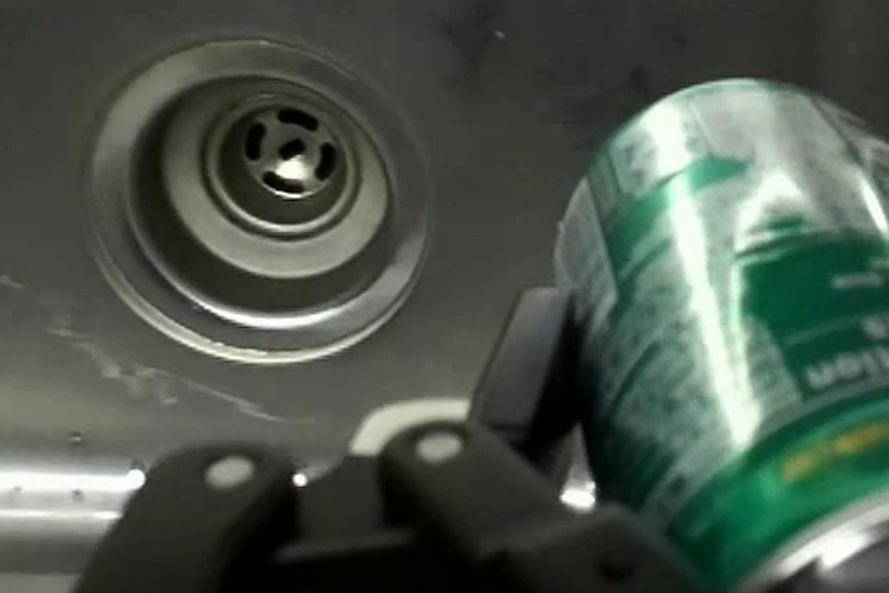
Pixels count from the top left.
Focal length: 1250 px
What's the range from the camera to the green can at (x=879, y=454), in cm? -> 11.0
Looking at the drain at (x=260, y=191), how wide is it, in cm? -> 11.4
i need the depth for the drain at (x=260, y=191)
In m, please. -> 0.451
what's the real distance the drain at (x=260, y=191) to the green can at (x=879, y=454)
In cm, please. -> 37.0
